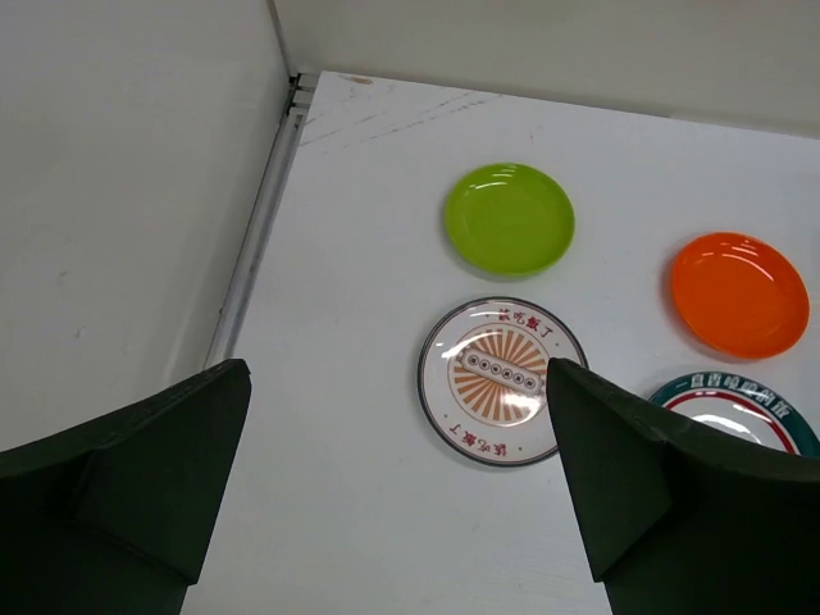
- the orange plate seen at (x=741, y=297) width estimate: 150mm
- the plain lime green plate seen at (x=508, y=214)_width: 151mm
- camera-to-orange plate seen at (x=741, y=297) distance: 561mm
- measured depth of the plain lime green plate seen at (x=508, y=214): 598mm
